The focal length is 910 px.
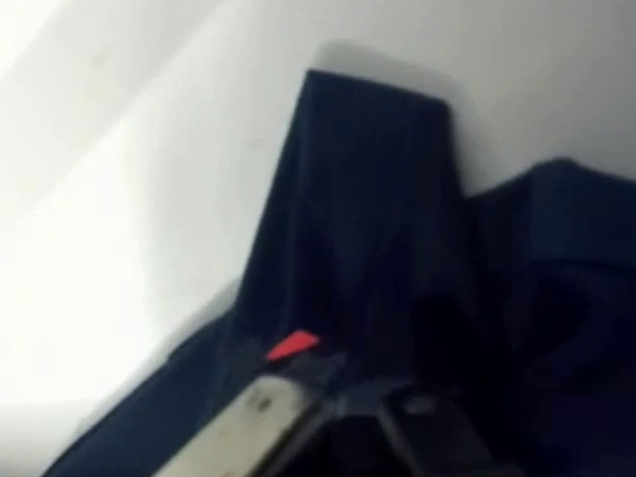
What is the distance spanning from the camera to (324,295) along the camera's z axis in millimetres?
151

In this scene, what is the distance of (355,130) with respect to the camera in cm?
15.6

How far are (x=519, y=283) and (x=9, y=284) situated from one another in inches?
3.99

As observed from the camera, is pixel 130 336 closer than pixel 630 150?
No

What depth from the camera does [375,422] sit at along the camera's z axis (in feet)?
0.396

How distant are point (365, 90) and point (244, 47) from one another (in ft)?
0.072

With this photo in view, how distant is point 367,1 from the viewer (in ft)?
0.500

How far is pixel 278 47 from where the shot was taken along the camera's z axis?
15.8cm

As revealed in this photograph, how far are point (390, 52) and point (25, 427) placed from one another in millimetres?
112

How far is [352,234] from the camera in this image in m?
0.152

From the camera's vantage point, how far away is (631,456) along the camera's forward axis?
0.135 m

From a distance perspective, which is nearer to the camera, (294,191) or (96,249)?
(294,191)

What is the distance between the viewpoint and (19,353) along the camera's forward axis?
0.192m

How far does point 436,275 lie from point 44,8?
3.16 inches

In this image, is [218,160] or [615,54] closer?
[615,54]

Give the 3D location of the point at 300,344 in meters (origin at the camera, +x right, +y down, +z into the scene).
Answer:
(-0.003, 0.017, 0.151)

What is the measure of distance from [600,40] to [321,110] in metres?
0.048

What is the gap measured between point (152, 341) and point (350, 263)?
0.055m

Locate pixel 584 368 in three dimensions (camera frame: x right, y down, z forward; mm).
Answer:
(41, 20, 138)

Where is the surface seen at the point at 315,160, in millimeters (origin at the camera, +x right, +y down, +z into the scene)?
(0, -13, 155)

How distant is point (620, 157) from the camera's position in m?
0.153
